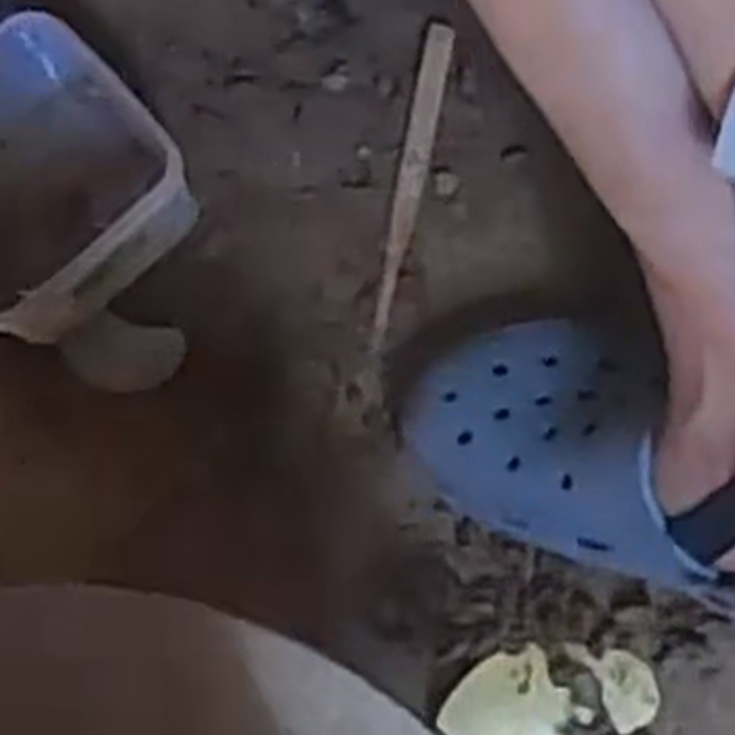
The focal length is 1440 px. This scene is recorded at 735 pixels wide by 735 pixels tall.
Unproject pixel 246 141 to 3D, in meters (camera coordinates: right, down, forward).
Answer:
(-0.067, -0.126, 0.796)

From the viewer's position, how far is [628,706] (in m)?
0.733

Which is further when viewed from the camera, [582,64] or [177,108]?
[177,108]

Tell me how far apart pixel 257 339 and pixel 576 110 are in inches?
12.66

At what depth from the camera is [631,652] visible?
735mm

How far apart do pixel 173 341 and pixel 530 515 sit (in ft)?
0.705

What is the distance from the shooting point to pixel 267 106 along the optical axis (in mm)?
800

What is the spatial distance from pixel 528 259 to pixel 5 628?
0.386 metres

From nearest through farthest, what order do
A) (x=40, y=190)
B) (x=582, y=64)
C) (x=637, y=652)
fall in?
(x=582, y=64)
(x=637, y=652)
(x=40, y=190)

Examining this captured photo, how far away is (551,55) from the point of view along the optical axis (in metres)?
0.489

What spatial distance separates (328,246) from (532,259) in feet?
0.370

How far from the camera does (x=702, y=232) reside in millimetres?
538

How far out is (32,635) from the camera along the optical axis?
0.492 m

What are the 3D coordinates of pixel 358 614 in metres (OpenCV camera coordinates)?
(-0.004, 0.123, 0.753)

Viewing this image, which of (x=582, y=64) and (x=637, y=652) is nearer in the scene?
(x=582, y=64)

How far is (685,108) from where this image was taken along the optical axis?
0.495 metres

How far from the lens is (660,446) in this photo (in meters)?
0.627

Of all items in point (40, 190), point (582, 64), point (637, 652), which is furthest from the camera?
point (40, 190)

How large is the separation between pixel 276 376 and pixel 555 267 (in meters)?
0.164

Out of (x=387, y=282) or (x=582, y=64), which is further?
(x=387, y=282)

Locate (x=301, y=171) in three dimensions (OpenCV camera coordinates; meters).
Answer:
(-0.037, -0.110, 0.794)

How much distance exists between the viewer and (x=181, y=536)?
2.526ft

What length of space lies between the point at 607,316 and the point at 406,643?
0.195 m
